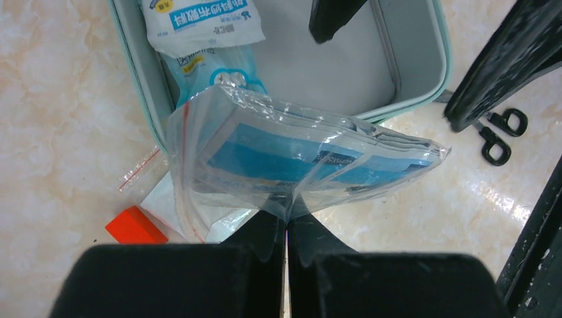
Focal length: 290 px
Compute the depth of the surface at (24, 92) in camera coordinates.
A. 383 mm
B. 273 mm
B
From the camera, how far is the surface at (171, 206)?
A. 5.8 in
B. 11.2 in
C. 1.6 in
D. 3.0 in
B
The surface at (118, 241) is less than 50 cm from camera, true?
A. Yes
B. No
A
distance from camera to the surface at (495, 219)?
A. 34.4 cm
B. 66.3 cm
A
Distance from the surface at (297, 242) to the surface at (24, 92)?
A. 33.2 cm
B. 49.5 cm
A
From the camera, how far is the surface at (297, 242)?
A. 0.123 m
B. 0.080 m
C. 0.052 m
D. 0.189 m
B
